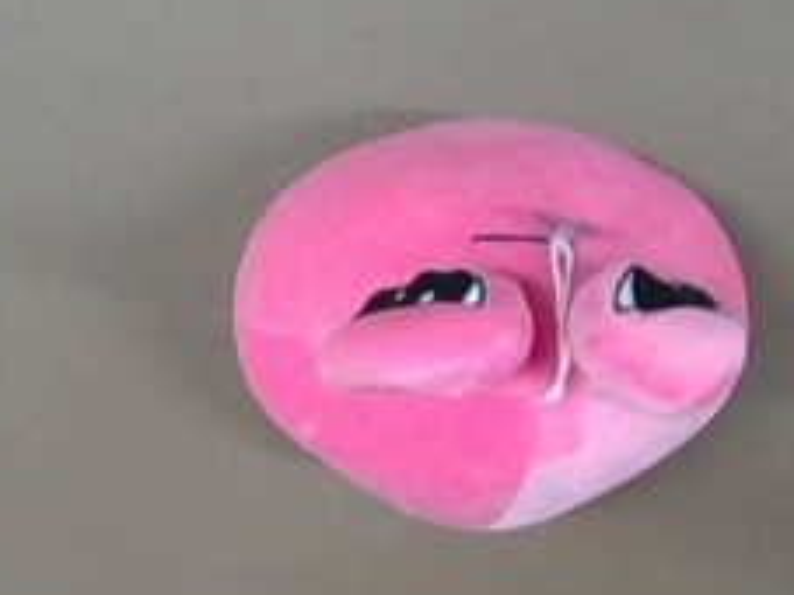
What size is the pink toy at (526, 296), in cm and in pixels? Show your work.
Physical span: about 17.5 cm
Edges: (277, 422), (705, 207)
Apparent span = sqrt((705 - 277)^2 + (422 - 207)^2) = 479 px
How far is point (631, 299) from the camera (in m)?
0.41
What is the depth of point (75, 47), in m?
0.56
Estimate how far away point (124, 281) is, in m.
0.59
